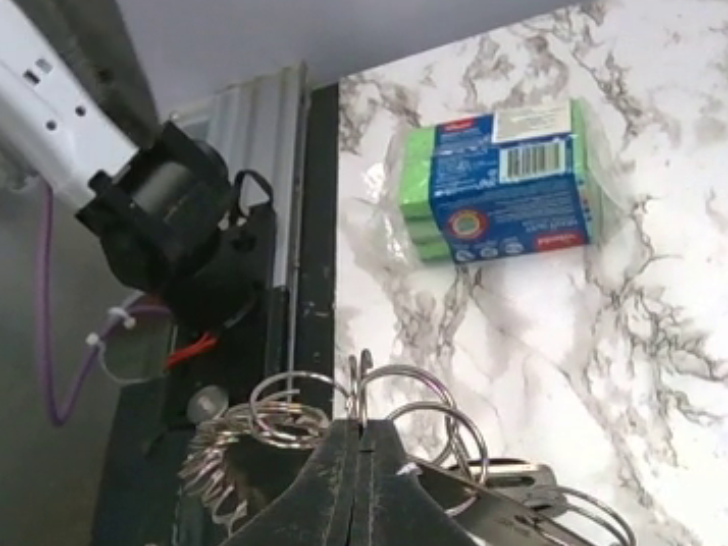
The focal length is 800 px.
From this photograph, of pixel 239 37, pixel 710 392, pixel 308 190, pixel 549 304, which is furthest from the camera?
pixel 239 37

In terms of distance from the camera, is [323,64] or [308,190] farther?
[323,64]

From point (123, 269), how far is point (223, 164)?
0.300ft

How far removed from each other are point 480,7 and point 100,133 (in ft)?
1.29

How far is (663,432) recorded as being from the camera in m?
0.41

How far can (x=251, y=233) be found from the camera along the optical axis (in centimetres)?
61.8

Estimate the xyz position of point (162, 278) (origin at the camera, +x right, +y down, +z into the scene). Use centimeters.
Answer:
(-12.6, 0.4, 50.9)

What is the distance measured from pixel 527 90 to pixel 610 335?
0.25 m

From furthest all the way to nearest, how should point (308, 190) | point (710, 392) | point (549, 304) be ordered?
point (308, 190) → point (549, 304) → point (710, 392)

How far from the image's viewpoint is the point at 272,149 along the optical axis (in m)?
0.70

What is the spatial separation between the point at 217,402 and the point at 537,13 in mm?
450

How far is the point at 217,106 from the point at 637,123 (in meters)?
0.40

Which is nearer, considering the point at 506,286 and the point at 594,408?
the point at 594,408

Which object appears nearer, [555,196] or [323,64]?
[555,196]

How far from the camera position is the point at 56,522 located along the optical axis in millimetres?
518

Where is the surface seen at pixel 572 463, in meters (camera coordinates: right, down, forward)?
(0.111, 0.102, 0.418)

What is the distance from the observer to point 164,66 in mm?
777

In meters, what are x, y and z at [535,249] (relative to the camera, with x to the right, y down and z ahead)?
(0.112, -0.015, 0.520)

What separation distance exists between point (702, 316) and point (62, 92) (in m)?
0.38

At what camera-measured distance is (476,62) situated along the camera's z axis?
685mm

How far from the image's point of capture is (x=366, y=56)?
0.76 metres

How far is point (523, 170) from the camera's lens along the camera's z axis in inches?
19.03

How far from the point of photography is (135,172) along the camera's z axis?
0.48 m
